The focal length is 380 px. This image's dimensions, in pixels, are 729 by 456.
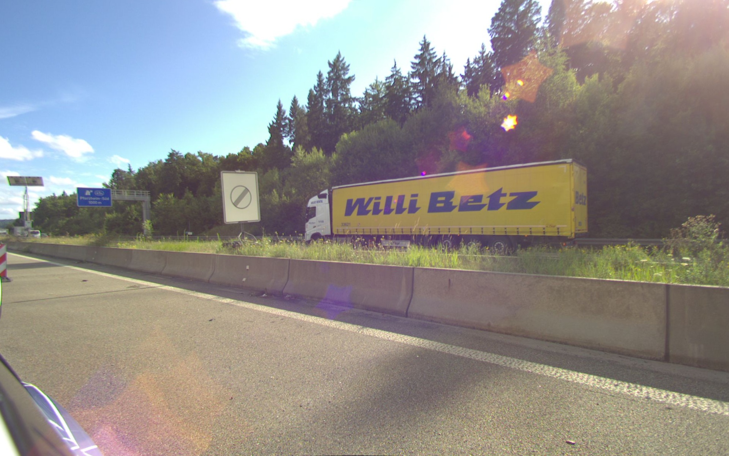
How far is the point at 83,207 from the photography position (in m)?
61.4

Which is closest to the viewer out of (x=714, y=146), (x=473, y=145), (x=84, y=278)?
(x=84, y=278)

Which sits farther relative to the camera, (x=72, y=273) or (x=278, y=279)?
(x=72, y=273)

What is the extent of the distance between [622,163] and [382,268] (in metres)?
11.8

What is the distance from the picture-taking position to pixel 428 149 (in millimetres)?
31064

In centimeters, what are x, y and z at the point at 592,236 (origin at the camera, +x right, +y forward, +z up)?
(1000, 1619, -43)

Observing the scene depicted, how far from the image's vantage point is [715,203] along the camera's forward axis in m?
20.3

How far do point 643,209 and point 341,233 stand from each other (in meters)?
17.2

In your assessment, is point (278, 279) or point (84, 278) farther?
point (84, 278)

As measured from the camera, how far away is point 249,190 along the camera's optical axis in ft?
40.9

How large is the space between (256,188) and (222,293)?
4286 mm

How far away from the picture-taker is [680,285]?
4267 mm

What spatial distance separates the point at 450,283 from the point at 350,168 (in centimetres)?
3085

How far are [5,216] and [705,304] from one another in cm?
1732

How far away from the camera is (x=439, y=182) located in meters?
18.9

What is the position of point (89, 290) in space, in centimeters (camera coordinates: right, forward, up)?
(-717, 1010, -166)

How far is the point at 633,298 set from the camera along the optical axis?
4572mm

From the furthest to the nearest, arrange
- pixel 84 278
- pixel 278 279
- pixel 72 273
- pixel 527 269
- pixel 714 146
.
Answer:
pixel 714 146 > pixel 72 273 > pixel 84 278 > pixel 278 279 > pixel 527 269

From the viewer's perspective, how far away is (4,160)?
12.3 m

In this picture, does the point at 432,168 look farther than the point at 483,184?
Yes

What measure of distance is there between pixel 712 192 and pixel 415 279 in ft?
78.7

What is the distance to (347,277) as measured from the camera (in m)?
7.70

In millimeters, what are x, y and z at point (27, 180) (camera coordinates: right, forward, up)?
(-33882, 38721, 4559)
